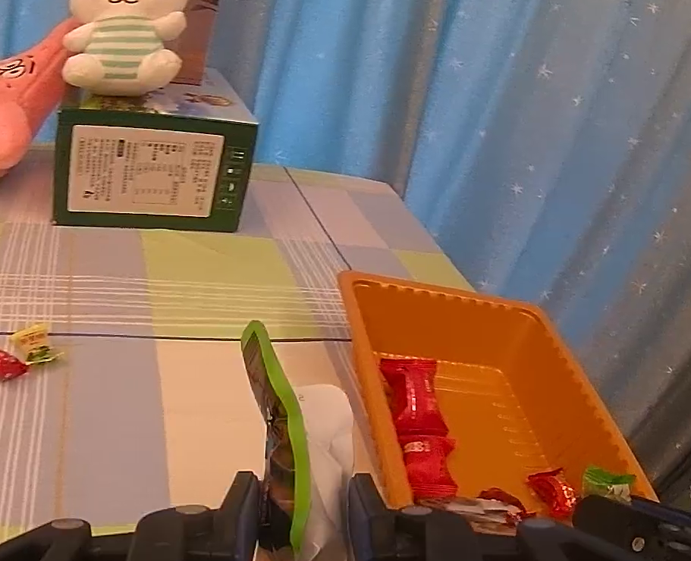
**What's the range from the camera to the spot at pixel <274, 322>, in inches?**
Somewhere near 19.9 in.

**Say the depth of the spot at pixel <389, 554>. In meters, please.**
The camera is 0.095 m from the spot at pixel <389, 554>.

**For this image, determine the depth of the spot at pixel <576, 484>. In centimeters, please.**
About 41.2 cm.

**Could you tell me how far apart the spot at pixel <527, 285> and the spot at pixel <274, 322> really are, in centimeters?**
Around 73.0 cm, point to point.

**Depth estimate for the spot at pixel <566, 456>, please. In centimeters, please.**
Around 43.5 cm.

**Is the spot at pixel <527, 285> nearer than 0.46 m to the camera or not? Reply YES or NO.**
NO.

